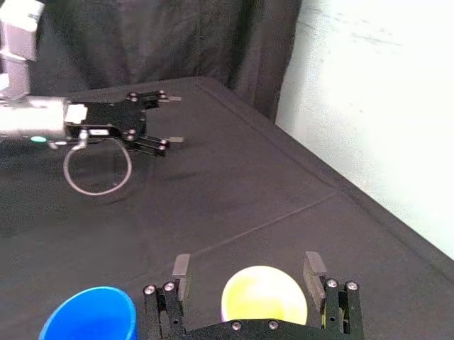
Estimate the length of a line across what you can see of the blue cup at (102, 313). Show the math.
Physical span ≈ 6.1 cm
Edges: (52, 313), (135, 313)
Span in pixels = 135 - 52 = 83 px
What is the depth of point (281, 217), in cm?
40.9
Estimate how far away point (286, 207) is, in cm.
42.4
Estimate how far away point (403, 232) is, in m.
0.392
